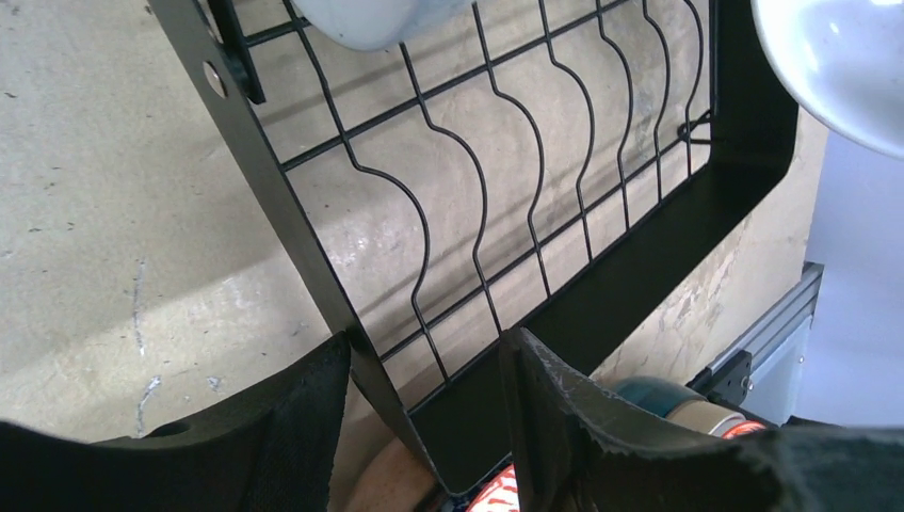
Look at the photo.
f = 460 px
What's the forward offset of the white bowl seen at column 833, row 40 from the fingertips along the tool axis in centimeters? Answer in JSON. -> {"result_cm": 3.0}
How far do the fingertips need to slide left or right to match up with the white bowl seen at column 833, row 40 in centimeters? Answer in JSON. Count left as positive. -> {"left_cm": -9.7}
